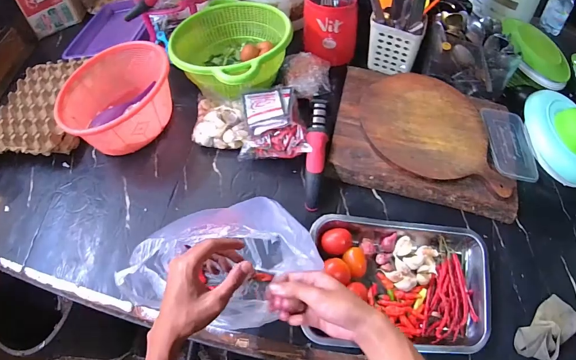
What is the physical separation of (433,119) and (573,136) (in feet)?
1.10

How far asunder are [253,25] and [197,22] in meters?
0.13

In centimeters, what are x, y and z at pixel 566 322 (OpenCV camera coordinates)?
(52.1, 23.1, 45.9)

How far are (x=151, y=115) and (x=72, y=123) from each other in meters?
0.21

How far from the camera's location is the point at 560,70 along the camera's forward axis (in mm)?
695

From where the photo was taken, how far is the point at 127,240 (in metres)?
0.58

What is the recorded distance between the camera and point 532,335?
1.478ft

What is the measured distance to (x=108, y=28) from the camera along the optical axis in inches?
39.34

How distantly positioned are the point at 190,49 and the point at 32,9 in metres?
0.78

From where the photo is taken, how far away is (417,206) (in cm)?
60.2

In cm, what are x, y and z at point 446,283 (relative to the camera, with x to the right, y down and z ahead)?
(25.7, 15.6, 50.7)

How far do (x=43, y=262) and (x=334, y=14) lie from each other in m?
0.78

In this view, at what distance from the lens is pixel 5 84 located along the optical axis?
0.93 meters

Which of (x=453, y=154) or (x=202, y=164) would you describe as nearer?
(x=453, y=154)

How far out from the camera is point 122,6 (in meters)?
1.02

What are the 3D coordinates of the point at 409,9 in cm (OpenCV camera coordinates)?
(24.0, -34.6, 61.5)

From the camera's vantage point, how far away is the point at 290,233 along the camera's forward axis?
0.47 meters

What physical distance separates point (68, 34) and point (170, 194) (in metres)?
1.02

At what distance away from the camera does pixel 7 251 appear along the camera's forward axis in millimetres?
584
